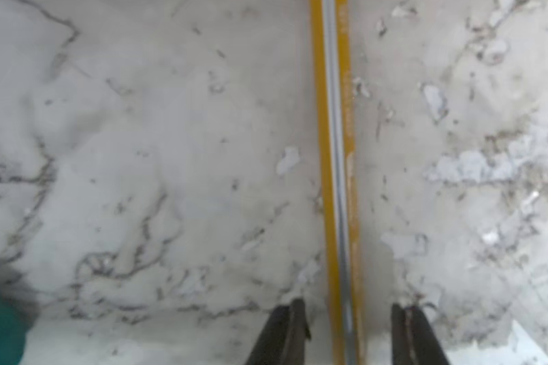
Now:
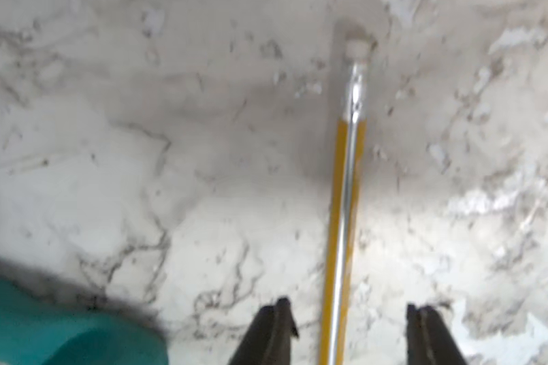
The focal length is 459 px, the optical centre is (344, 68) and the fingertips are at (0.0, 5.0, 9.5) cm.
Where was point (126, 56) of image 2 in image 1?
out of view
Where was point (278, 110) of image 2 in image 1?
[234, 9]
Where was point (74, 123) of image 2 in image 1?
out of view
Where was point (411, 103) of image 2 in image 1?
[410, 26]
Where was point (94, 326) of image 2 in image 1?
out of view
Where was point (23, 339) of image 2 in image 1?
out of view
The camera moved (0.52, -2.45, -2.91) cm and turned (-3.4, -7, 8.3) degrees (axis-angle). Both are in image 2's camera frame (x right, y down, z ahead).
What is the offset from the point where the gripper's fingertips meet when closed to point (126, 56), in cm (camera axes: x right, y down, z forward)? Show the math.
In image 1: out of view, so can't triangulate
Depth ≈ 12.2 cm
Right of the camera = (x - centre x) × depth / focal length = (126 - 344) × 12.2 / 459 = -5.8 cm
Down from the camera = (y - centre y) × depth / focal length = (56 - 68) × 12.2 / 459 = -0.3 cm
Offset = (right, down, depth) - fingertips = (-5.8, -0.3, 12.2) - (0.0, 5.0, 9.5) = (-5.8, -5.3, 2.7) cm
Between the fingers? no
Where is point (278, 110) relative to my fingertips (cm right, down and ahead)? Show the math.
In image 1: (234, 9)
Lens distortion: small
Without the rotation = (234, 9) rotated by (3.4, 7, -8.3) degrees = (282, -5)
Parallax in y = -5 - 110 = -115 px
Pixels from centre = -5 - 68 = -73 px
Depth = (focal length × move down - pixels from centre × move ahead) / parallax = (459 × (-2.45) - (-73) × (-2.91)) / (-115) = (-1124.55 - 212.43) / (-115) = -1336.98 / (-115) = 11.6 cm
Right of the camera = (x - centre x) × depth / focal length = (278 - 344) × 11.6 / 459 = -1.7 cm
Down from the camera = (y - centre y) × depth / focal length = (110 - 68) × 11.6 / 459 = 1.1 cm
Offset = (right, down, depth) - fingertips = (-1.7, 1.1, 11.6) - (0.0, 5.0, 9.5) = (-1.7, -3.9, 2.1) cm
Between the fingers? no
